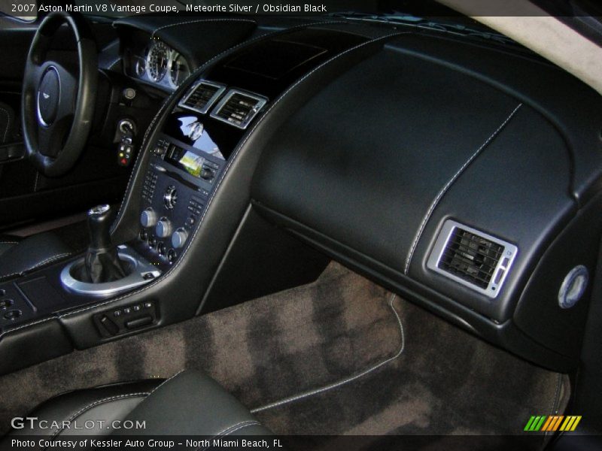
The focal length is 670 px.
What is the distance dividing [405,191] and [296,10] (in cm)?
137

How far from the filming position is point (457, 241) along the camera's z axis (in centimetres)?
132

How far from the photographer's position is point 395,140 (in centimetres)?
149

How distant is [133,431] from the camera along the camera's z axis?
1280 mm

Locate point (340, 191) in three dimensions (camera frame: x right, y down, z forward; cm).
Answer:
(9, -8, 154)

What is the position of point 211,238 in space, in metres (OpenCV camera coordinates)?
(-0.24, 0.04, 1.80)

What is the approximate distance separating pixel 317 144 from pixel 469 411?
1.01 m

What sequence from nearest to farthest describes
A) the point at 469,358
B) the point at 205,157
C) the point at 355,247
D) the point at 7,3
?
the point at 355,247 < the point at 205,157 < the point at 469,358 < the point at 7,3

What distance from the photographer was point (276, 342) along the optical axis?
2.04 m

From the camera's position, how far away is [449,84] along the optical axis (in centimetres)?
153

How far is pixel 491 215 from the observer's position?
1.27 m

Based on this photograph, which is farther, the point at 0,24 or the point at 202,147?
the point at 0,24

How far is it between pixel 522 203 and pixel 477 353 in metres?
1.00

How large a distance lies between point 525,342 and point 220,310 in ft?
2.92

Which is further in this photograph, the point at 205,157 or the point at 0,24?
the point at 0,24

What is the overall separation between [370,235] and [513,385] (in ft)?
2.84

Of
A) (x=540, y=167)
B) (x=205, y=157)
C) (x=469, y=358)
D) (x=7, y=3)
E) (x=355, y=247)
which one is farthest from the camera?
(x=7, y=3)

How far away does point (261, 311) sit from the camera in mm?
2006

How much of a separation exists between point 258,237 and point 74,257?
52 centimetres

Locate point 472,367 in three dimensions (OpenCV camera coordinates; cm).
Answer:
(54, 45, 213)

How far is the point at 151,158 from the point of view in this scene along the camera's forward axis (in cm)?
202

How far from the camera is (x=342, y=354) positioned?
7.16 ft

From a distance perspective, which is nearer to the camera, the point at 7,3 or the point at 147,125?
the point at 147,125
